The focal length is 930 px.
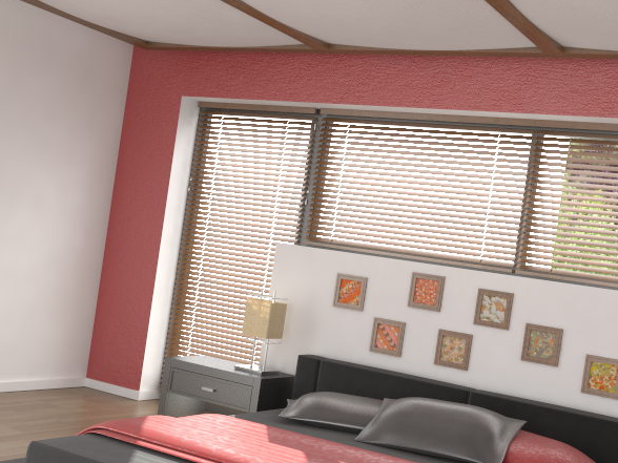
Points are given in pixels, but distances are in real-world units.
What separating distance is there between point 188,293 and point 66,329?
0.87 meters

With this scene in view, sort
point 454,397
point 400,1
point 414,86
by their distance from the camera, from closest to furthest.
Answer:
point 400,1
point 454,397
point 414,86

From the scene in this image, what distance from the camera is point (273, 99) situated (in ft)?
19.8

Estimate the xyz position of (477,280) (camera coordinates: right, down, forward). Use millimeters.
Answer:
(927, 272, 5089)

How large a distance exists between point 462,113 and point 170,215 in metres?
2.18

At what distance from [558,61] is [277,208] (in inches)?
80.3

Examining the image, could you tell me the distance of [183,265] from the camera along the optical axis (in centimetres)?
652

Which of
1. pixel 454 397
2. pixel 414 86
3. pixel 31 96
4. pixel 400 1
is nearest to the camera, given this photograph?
pixel 400 1

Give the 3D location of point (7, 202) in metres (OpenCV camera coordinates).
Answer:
(-1.88, -0.18, 5.90)

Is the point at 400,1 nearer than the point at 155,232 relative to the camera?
Yes

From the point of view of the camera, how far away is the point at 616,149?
199 inches

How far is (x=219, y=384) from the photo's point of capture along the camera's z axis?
538 centimetres

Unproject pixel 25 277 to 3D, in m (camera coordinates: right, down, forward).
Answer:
(-1.83, 0.30, 6.08)

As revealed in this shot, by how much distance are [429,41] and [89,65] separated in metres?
2.59

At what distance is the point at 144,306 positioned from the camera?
6.42 meters

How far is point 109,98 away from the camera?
6547mm

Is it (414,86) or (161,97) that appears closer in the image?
(414,86)

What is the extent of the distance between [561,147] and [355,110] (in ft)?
4.43

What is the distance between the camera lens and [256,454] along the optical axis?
3593 millimetres

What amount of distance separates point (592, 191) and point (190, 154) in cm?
282

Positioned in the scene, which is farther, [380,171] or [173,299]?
[173,299]

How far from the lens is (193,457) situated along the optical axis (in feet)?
11.6

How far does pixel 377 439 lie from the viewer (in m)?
4.35
